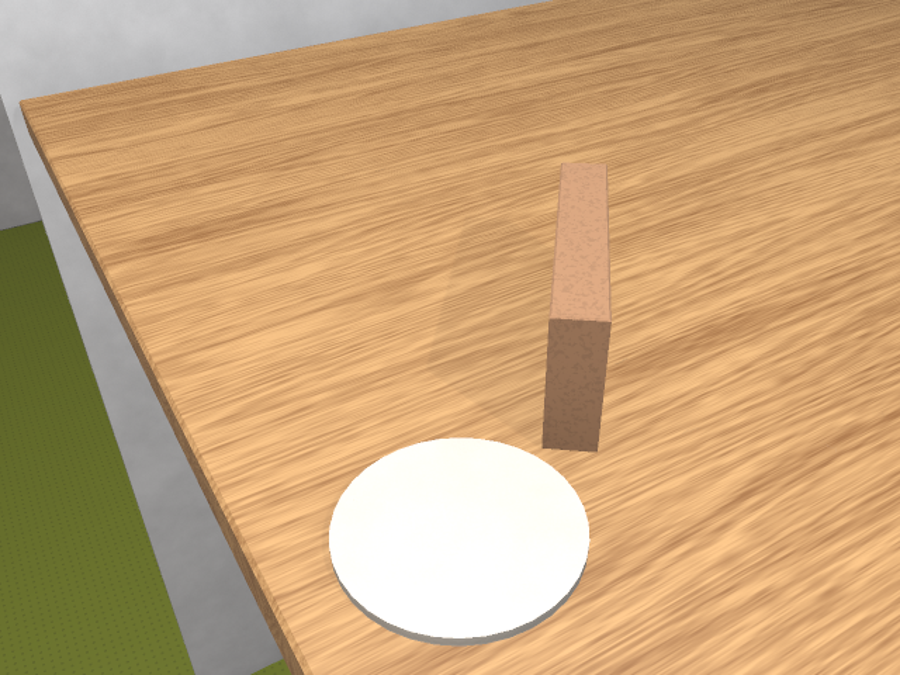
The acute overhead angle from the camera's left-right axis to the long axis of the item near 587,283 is 82°.
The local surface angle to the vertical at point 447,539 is 90°.
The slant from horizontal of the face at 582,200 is 0°.
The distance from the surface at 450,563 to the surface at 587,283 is 11 cm.
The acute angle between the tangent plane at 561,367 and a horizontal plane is 90°.
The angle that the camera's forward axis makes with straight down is 54°.
